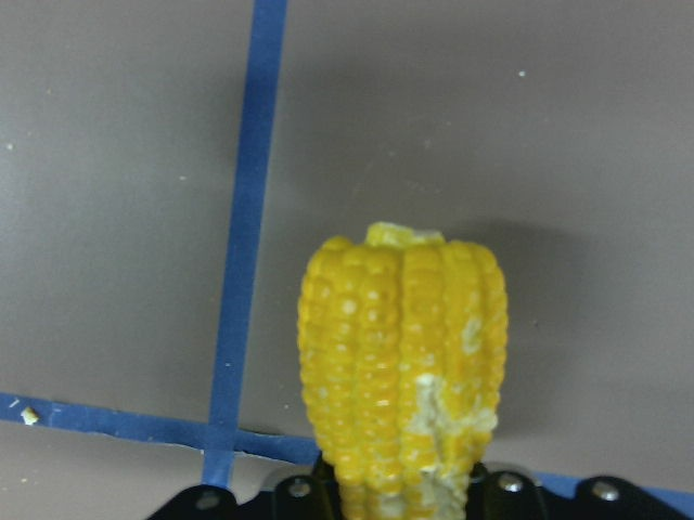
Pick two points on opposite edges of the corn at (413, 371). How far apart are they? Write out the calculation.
Physical size ≈ 4.6 cm
Opposite edges: (301, 371), (502, 371)
Size in the image = 502 − 301 = 201 px
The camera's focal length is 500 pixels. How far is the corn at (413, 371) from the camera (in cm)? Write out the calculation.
Depth = focal length × physical size / size in the image = 500 × 4.6 / 201 = 11.4 cm
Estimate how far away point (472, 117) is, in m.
0.16
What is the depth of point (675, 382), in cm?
16.9
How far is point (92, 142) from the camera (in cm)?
16.1
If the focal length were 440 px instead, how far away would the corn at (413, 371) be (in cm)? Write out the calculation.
Depth = focal length × physical size / size in the image = 440 × 4.6 / 201 = 10.1 cm
